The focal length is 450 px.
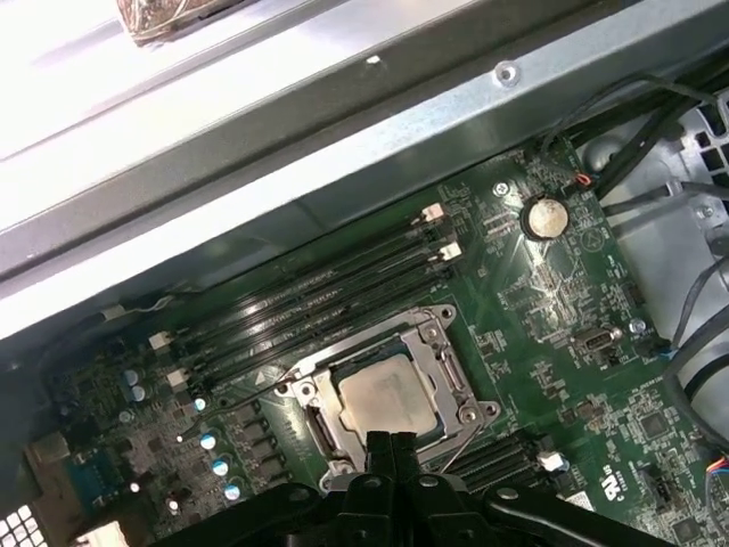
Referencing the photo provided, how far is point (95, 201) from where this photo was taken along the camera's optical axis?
84 millimetres

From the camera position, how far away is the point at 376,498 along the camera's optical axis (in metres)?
0.105

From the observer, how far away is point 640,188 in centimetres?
24.9

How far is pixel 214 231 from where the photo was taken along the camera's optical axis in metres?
0.086

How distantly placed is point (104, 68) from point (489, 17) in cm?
25.7

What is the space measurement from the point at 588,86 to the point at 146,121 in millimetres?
230

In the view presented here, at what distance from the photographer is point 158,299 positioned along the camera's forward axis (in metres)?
0.211

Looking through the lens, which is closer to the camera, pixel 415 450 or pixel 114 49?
pixel 415 450

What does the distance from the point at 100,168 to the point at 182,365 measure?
12.9cm

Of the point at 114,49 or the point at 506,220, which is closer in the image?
the point at 506,220

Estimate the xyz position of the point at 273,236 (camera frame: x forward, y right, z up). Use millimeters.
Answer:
(187, -36, 17)

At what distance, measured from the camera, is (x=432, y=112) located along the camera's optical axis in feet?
0.281

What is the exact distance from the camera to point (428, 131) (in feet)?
0.282

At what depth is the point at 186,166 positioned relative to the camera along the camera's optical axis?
0.084 m

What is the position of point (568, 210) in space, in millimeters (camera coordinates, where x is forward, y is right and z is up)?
(232, 107, 35)

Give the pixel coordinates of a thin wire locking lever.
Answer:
(451,459)

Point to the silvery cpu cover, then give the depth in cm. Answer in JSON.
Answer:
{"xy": [452, 367], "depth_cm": 22.8}

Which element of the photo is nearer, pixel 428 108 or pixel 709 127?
pixel 428 108

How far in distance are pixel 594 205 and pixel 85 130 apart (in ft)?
0.940
